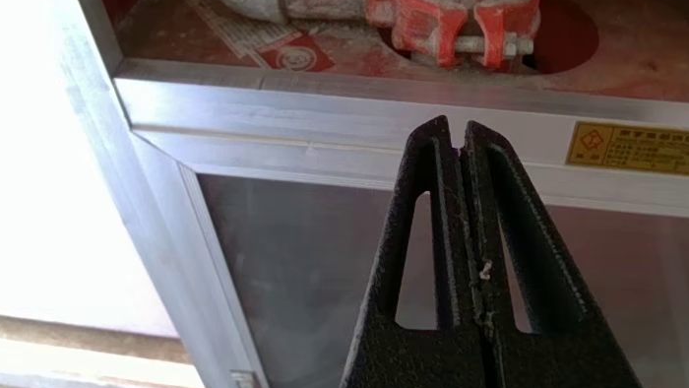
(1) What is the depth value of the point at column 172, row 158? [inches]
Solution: Its depth is about 16.3 inches.
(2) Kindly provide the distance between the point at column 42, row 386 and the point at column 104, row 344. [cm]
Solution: They're about 22.4 centimetres apart.
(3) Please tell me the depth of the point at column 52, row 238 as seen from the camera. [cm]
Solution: About 93.8 centimetres from the camera.
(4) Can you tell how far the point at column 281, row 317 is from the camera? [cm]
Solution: 54.9 centimetres or so.
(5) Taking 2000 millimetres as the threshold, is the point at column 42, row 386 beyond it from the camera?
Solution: no
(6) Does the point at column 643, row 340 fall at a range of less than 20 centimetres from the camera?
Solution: no
